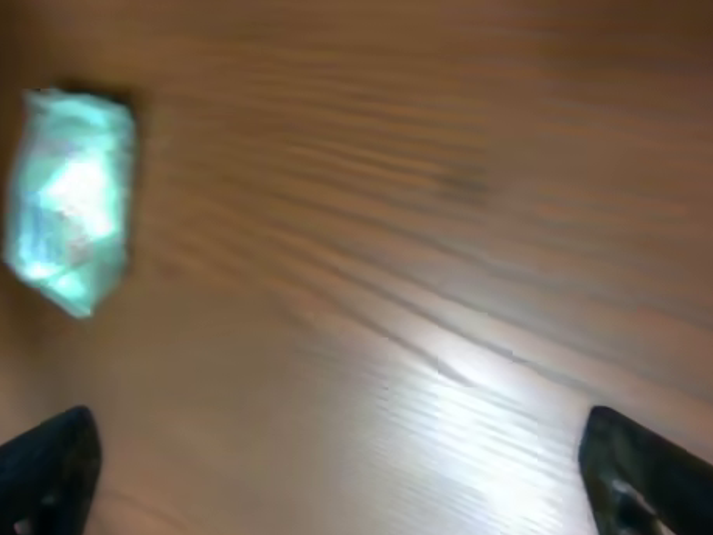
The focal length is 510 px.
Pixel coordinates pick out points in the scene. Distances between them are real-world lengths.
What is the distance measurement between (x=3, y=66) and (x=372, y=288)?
323 millimetres

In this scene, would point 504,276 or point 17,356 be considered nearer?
point 504,276

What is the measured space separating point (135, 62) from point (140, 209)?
0.277 ft

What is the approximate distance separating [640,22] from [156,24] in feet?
0.763

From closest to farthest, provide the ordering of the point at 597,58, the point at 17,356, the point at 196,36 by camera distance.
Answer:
the point at 597,58, the point at 196,36, the point at 17,356

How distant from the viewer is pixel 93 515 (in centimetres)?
8.3

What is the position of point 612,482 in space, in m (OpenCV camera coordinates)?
(0.041, 0.035, 0.083)

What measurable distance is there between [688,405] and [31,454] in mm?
198

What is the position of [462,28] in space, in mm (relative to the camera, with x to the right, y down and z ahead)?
(40, -91, 193)

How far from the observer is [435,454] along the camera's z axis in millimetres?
234

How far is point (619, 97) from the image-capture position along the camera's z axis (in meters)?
0.173

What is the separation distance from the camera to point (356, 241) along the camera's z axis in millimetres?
233

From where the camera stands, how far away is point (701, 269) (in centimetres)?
17.1

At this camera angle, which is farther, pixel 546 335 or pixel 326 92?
pixel 326 92

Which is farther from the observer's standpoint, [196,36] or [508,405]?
[196,36]

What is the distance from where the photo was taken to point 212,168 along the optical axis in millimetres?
268

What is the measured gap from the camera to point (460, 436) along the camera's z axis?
0.226 metres

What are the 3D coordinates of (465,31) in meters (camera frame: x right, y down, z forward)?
(0.041, -0.089, 0.193)

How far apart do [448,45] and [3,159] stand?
35.0 cm

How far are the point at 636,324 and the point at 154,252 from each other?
0.839 ft

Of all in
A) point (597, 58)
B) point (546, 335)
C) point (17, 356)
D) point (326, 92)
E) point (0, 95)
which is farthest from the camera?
point (17, 356)

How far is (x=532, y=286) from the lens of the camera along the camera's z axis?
0.199 m

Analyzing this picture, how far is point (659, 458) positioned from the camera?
7.4 centimetres
